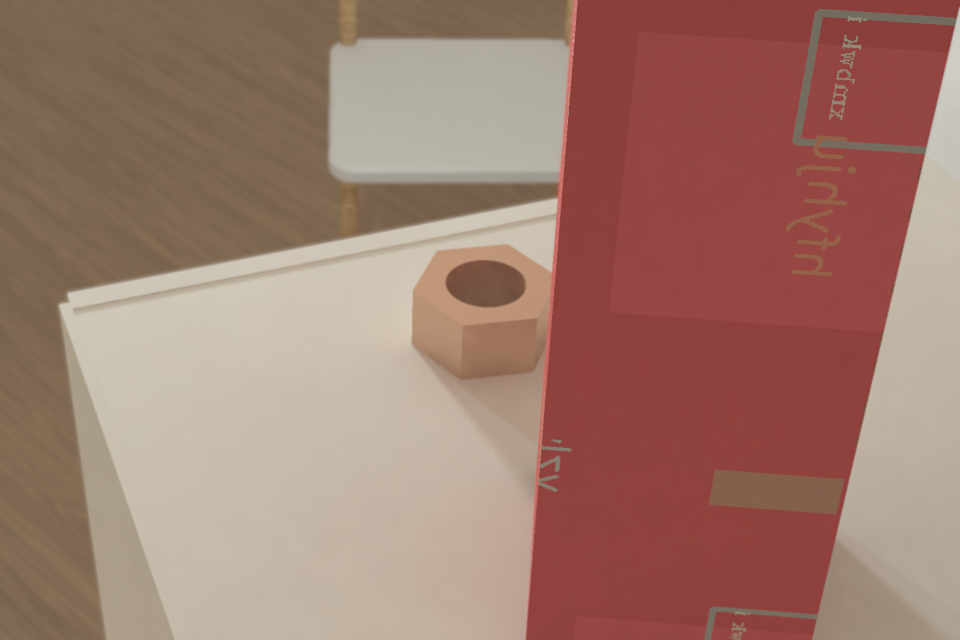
**Question:** For this photo, is the nut near (482, 330) or the surface at (285, 243) closer to the camera?
A) the surface at (285, 243)
B) the nut near (482, 330)
**Answer:** B

**Question:** For this photo, is the surface at (293, 504) or the surface at (290, 37) closer to the camera?
A) the surface at (290, 37)
B) the surface at (293, 504)
**Answer:** B

**Question:** For this photo, is the surface at (345, 56) or the surface at (886, 142) closer to the camera?
A) the surface at (886, 142)
B) the surface at (345, 56)
**Answer:** A

